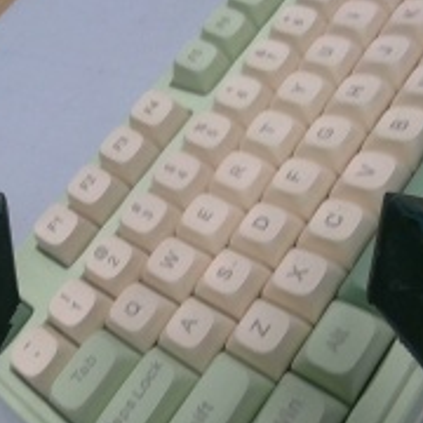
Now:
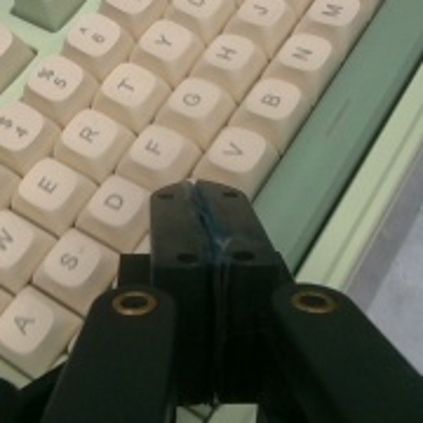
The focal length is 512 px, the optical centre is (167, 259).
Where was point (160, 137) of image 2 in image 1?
[299, 167]
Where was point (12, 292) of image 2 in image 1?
[178, 302]
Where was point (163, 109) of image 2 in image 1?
[300, 144]
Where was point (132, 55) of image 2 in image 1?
[271, 103]
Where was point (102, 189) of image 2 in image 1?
[250, 214]
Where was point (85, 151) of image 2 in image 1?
[235, 185]
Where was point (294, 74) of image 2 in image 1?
[422, 99]
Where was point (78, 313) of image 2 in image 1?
[232, 316]
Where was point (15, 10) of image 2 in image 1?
[173, 82]
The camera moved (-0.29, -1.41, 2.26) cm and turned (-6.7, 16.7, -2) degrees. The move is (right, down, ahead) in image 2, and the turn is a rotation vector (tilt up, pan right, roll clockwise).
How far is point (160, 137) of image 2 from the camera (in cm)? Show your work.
Same point in image 1: (299, 167)
Lens distortion: small
Without the rotation = (299, 167) rotated by (6.7, -16.7, 2) degrees = (152, 109)
Shift in y = 109 - 137 = -28 px
Pixels from centre = 109 - 259 = -150 px
Depth = (focal length * move down - pixels from centre * move ahead) / shift = (512 * (-1.41) - (-150) * 2.26) / (-28) = (-721.92 - (-339)) / (-28) = -382.92 / (-28) = 13.7 cm
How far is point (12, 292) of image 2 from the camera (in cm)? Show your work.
Same point in image 1: (178, 302)
Lens distortion: small
Without the rotation = (178, 302) rotated by (6.7, -16.7, 2) degrees = (25, 240)
Shift in y = 240 - 292 = -52 px
Pixels from centre = 240 - 259 = -19 px
Depth = (focal length * move down - pixels from centre * move ahead) / shift = (512 * (-1.41) - (-19) * 2.26) / (-52) = (-721.92 - (-42.94)) / (-52) = -678.98 / (-52) = 13.1 cm
